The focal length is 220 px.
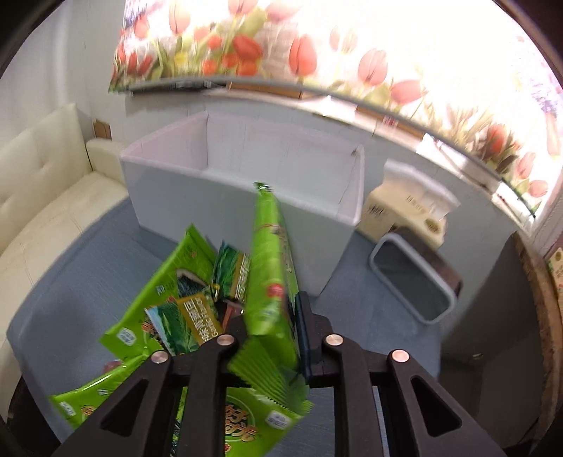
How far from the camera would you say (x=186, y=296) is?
0.191 meters

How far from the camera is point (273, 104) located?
43.9 centimetres

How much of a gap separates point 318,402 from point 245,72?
0.598m

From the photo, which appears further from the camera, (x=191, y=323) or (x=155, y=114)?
(x=155, y=114)

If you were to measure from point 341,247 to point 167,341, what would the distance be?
0.574ft

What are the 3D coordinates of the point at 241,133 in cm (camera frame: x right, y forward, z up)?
(-6.4, 34.8, 19.6)

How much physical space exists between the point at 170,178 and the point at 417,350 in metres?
0.355

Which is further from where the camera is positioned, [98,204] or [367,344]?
[98,204]

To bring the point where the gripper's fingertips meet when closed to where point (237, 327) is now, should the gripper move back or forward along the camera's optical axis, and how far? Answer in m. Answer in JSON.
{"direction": "back", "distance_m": 0.041}

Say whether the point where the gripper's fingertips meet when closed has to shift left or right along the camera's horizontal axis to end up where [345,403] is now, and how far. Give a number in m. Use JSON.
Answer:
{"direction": "right", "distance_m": 0.018}

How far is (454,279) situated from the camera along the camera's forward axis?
0.206 meters

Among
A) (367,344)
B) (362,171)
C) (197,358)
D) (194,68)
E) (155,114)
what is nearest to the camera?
(197,358)

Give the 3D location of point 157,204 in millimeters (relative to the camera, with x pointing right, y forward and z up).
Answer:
(-150, 236, 47)

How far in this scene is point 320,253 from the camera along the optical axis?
20.0 centimetres

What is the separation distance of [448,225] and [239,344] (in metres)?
0.556

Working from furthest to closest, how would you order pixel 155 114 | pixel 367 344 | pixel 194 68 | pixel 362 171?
pixel 155 114 > pixel 194 68 > pixel 362 171 > pixel 367 344

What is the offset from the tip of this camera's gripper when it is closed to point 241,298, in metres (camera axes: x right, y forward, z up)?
(-0.037, 0.076, -0.018)

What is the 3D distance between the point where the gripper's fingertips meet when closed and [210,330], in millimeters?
86

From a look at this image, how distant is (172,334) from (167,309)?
0.074 feet

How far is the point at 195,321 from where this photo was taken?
17.1cm

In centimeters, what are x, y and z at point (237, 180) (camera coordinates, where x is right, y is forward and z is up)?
(-7.8, 40.4, 12.2)

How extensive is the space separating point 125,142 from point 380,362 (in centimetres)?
115.0

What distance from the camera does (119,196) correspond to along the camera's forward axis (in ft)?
2.359

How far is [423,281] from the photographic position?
0.223 metres

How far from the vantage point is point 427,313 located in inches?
8.89

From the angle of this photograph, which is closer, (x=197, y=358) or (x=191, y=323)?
(x=197, y=358)

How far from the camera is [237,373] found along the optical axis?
2.45 inches
